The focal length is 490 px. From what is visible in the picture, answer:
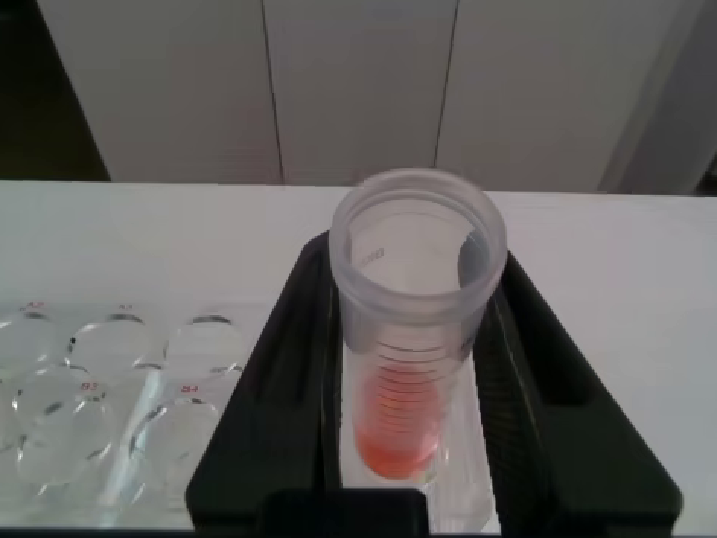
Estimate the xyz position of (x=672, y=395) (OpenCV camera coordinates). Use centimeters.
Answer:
(15.8, 6.4, 24.7)

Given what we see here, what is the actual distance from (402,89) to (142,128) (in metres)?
0.56

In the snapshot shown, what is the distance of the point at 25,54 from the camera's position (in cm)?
225.1

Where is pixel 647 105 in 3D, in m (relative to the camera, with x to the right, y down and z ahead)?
(0.503, -0.283, 0.853)

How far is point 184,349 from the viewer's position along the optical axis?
18.3 centimetres

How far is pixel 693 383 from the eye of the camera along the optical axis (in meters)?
0.25

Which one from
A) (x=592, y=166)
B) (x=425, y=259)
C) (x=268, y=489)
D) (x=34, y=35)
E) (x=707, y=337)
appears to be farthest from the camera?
(x=34, y=35)

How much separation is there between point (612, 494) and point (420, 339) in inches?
1.59

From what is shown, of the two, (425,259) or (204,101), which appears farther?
(204,101)

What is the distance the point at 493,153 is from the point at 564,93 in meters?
0.21

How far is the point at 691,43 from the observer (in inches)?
36.79

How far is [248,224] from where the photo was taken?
330 mm

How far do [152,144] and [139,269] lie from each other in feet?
2.79

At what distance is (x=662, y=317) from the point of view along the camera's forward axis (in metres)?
0.28

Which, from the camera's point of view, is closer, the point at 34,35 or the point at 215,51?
the point at 215,51

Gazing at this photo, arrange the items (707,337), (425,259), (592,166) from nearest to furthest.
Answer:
1. (425,259)
2. (707,337)
3. (592,166)

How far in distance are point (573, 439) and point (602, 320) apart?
0.23 meters

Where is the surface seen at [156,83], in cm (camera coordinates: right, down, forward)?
(-40.5, -37.2, 97.7)

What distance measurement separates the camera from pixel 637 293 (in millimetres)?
292

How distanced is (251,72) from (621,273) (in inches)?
37.77

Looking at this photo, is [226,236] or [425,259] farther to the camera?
[226,236]

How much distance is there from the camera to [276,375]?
0.269ft

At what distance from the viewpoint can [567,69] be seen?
888mm
